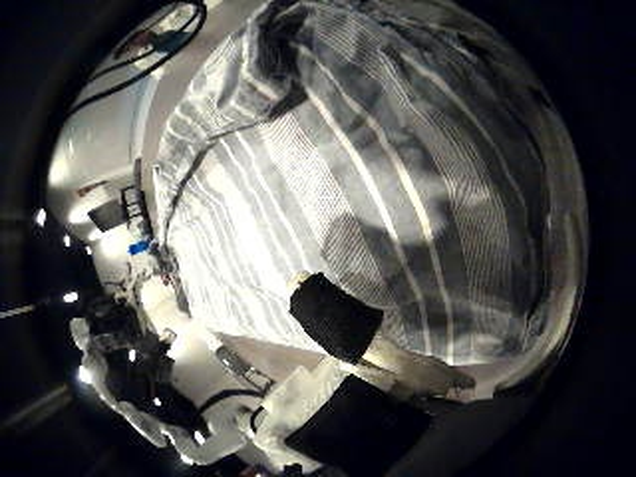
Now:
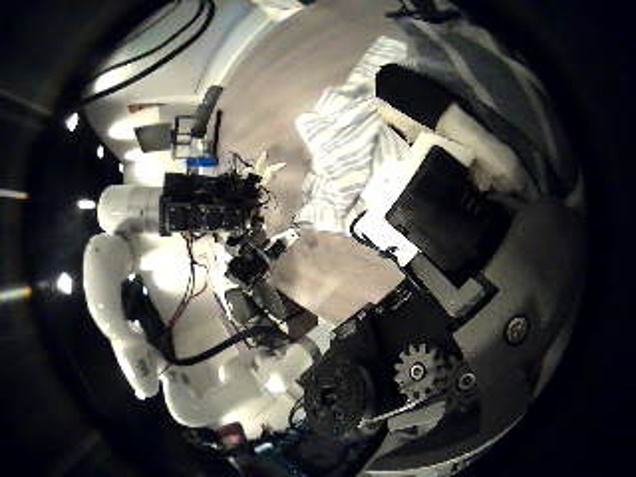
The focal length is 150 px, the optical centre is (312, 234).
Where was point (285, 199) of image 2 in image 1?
hidden
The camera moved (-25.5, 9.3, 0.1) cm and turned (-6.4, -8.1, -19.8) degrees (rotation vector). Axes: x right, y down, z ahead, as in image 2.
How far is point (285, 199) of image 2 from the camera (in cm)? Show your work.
Same point in image 1: hidden, so can't triangulate
Depth ≈ 41.9 cm
